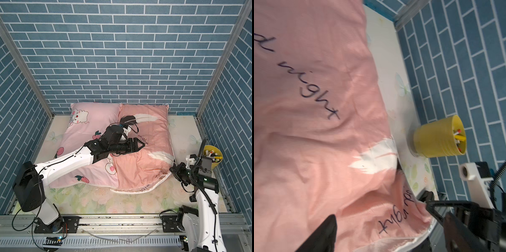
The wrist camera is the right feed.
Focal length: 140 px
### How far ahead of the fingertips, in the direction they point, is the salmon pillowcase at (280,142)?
~6.4 centimetres

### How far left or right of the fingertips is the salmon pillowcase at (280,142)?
11.7 centimetres left

